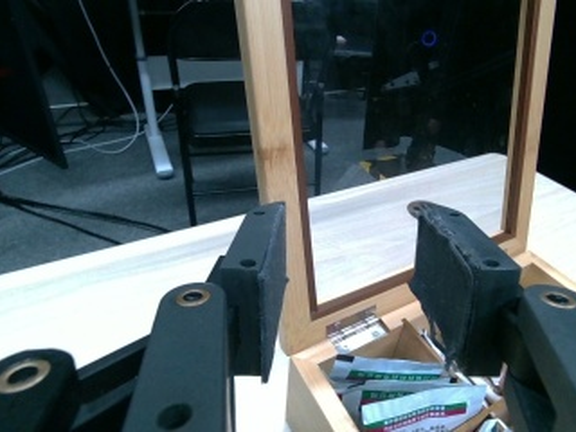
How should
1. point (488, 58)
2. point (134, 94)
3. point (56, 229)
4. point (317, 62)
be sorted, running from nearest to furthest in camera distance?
point (317, 62) < point (488, 58) < point (56, 229) < point (134, 94)

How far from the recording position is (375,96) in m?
0.22

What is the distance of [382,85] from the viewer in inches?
8.56

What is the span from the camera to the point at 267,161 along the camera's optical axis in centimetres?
19.3

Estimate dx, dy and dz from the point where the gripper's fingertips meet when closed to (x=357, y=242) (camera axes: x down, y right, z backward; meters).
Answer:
(0.009, 0.025, -0.129)

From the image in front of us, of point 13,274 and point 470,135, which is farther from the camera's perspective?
point 13,274

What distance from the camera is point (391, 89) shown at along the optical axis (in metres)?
0.22

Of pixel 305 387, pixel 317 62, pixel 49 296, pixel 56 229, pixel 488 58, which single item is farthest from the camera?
pixel 56 229

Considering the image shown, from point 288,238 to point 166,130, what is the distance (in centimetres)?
194.2

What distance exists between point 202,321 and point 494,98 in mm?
271

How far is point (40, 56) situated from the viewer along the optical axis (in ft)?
5.90

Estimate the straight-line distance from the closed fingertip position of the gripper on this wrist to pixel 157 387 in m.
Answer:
0.07

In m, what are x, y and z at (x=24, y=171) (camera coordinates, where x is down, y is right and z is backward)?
(-0.179, -1.063, -1.666)

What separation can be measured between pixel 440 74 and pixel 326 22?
3.46 inches

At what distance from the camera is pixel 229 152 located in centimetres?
187.1

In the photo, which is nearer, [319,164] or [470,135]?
[319,164]

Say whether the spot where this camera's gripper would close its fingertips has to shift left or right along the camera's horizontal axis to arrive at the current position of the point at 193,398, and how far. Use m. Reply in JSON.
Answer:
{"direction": "left", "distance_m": 0.031}

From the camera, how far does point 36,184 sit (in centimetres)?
160.2

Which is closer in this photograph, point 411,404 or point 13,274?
point 411,404

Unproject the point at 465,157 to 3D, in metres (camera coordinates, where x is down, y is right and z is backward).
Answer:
(-0.042, 0.126, -0.268)

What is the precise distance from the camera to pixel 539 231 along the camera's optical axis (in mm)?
461

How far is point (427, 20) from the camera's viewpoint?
218 millimetres

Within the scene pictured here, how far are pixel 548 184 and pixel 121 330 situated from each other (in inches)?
23.37

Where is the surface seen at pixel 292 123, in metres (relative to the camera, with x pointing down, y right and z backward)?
(-0.046, 0.003, -0.194)

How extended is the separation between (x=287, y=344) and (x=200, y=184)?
149.4cm

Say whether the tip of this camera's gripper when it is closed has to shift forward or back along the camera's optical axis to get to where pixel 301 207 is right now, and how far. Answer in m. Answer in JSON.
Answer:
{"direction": "forward", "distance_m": 0.098}

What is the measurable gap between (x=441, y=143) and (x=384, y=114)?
0.183 ft
